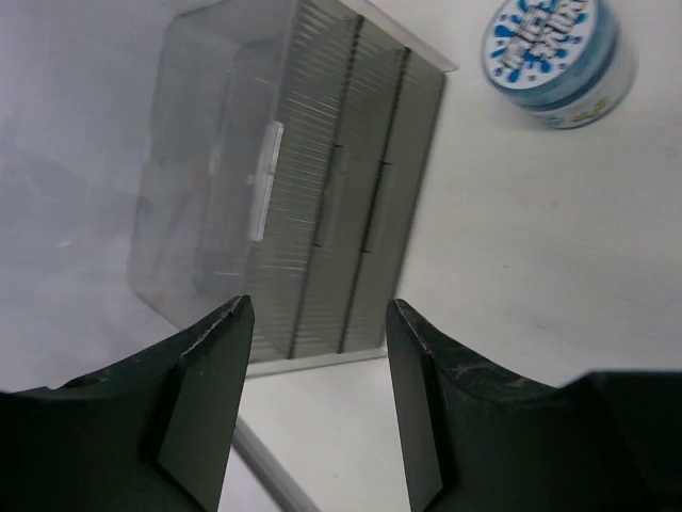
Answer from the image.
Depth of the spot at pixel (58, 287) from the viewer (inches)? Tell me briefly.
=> In camera coordinates, the spot at pixel (58, 287) has a depth of 16.4 inches.
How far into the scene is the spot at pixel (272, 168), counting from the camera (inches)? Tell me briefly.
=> The range from the camera to the spot at pixel (272, 168) is 10.0 inches.
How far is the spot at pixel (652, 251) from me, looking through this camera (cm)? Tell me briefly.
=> Relative to the camera, the spot at pixel (652, 251) sits at a depth of 23.7 centimeters.
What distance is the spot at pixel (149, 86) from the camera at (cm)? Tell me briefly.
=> Measured from the camera, the spot at pixel (149, 86) is 41.9 centimeters away.
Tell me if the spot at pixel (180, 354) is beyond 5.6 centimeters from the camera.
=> Yes
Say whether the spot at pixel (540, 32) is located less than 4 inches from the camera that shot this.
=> No
